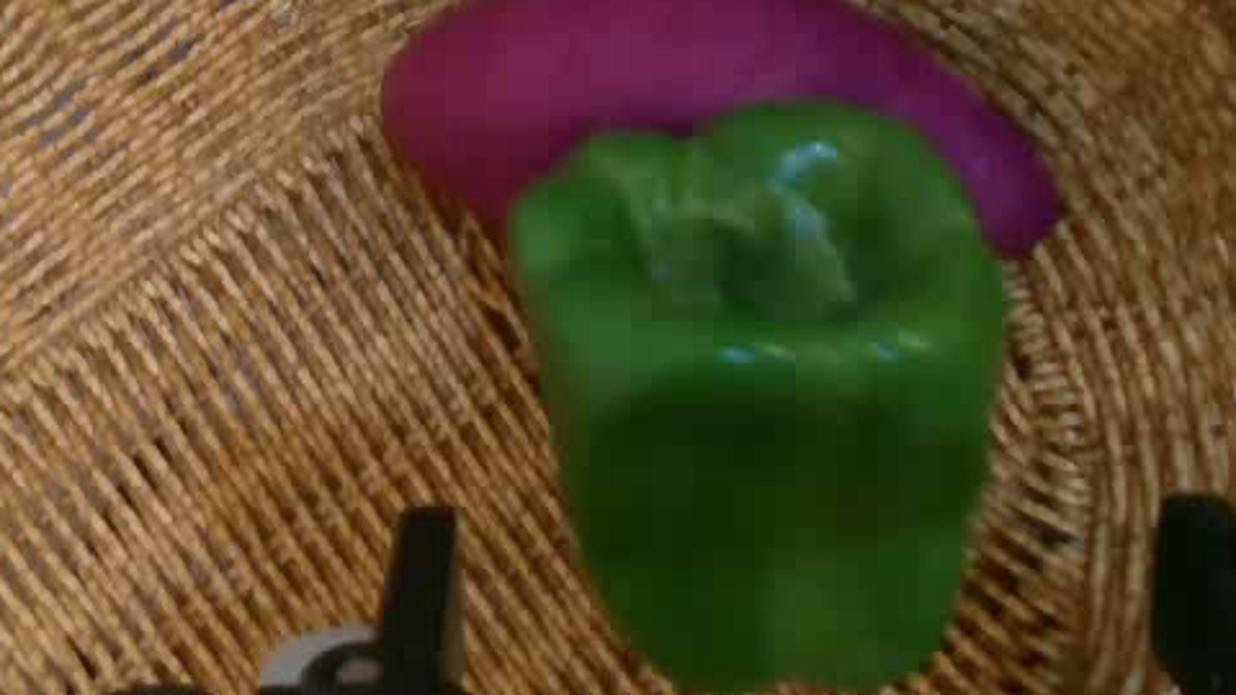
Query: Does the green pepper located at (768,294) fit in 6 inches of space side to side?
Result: Yep.
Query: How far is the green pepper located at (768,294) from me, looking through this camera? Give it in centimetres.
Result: About 20.7 centimetres.
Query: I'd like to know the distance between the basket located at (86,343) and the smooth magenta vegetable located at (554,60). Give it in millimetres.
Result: About 114 millimetres.
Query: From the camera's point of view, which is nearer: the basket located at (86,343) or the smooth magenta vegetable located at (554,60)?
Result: The smooth magenta vegetable.
